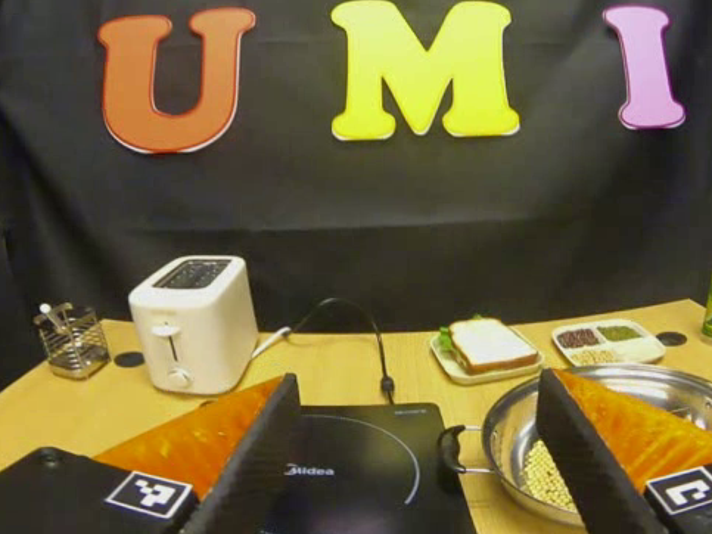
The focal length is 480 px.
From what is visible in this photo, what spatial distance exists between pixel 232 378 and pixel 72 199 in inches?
20.54

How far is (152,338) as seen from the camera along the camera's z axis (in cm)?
56.2

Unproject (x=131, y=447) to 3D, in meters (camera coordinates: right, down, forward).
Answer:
(-0.060, 0.057, 0.106)

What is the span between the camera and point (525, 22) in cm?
75.5

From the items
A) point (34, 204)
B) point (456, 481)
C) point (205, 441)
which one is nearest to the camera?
point (205, 441)

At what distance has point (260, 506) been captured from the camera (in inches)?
4.34

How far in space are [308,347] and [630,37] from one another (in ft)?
3.04

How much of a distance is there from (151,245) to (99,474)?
2.761ft

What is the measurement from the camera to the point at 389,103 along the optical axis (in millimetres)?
802

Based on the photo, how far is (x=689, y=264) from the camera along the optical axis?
2.786 feet

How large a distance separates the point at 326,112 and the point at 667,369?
71.1 centimetres

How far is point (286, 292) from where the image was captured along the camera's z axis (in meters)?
0.89

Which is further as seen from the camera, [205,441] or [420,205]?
[420,205]

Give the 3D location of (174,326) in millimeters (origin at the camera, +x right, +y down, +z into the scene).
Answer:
(-226, 92, 559)

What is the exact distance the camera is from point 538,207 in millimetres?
837

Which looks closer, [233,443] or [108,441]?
[233,443]

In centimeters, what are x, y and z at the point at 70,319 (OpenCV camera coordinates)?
(-42.2, 11.0, 60.5)

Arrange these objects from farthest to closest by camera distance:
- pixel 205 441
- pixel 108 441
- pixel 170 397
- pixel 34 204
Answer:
pixel 34 204, pixel 170 397, pixel 108 441, pixel 205 441

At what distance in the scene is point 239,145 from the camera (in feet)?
2.67

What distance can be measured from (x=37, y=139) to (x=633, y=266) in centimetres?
125.2

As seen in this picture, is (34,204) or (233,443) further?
(34,204)

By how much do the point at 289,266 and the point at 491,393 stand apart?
1.477 feet

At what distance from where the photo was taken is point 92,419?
0.51 m
